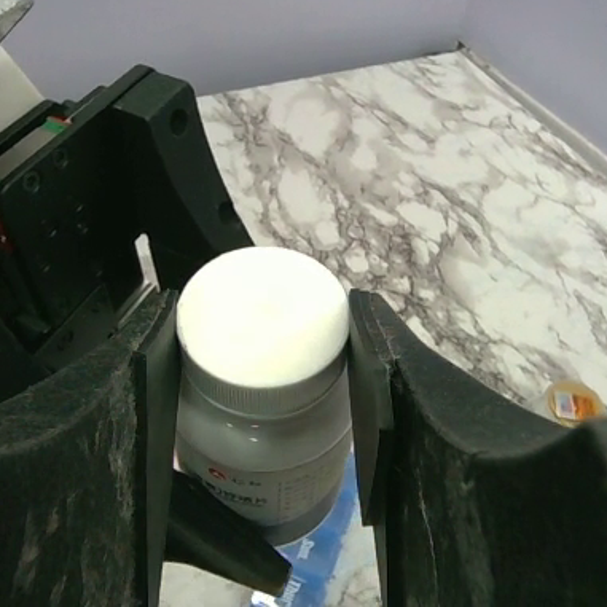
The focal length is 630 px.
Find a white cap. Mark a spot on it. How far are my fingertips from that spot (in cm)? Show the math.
Where the fingertips would meet: pixel (267, 304), depth: about 14.9 cm
White cap: pixel (263, 313), depth: about 13.7 cm
Forward = object depth - fingertip depth = 13.7 - 14.9 = -1.2 cm
Right of the fingertips: about 0.0 cm
Down from the fingertips: about 0.0 cm
Total distance = sqrt(forward^2 + right^2 + down^2) = sqrt((-1.2)^2 + 0.0^2 + 0.0^2) = 1.2 cm
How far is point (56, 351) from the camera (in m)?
0.172
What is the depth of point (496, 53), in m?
0.879
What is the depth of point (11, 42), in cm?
63.4
